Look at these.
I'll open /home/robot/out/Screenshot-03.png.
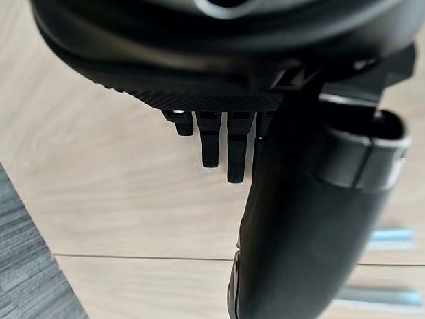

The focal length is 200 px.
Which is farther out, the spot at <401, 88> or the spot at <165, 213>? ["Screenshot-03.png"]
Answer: the spot at <165, 213>
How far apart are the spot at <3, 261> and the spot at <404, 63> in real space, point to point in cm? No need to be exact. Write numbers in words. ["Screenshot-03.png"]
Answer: seventy-three centimetres
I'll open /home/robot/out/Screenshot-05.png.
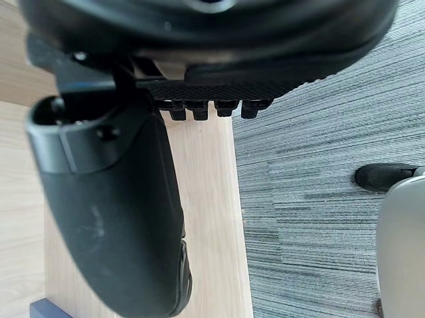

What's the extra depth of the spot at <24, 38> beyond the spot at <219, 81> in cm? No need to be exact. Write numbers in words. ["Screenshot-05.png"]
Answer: twenty-four centimetres
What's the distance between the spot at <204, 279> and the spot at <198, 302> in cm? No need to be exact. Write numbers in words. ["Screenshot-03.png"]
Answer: five centimetres
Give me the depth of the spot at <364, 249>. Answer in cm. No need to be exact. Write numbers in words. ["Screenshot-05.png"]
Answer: fifty centimetres
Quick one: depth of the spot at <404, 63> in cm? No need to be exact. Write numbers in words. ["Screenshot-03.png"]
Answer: five centimetres
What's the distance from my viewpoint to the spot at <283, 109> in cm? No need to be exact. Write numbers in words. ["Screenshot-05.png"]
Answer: sixty-three centimetres
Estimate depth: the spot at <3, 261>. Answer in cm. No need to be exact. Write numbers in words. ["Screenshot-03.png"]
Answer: forty-eight centimetres
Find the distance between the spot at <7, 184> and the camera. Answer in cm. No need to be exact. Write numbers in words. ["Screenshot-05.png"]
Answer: forty-six centimetres
